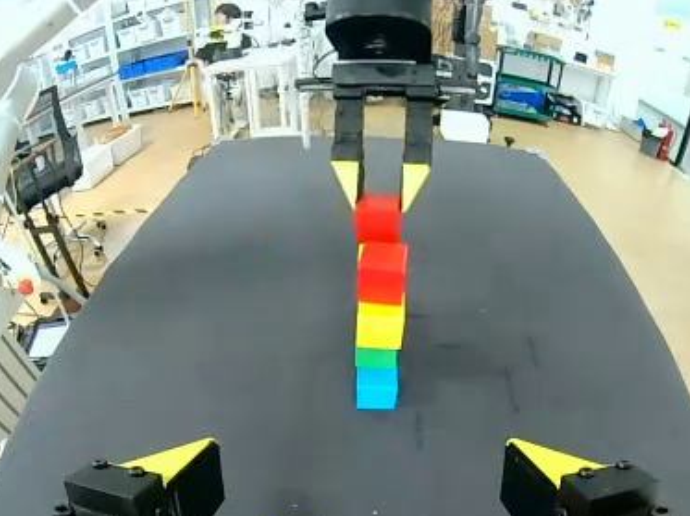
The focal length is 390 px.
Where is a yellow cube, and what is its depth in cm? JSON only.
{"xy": [378, 320], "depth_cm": 25.8}
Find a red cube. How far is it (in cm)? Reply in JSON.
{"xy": [383, 265], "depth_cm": 24.2}
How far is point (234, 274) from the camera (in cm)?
41.8
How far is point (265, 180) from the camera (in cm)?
58.8
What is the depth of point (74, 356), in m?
0.323
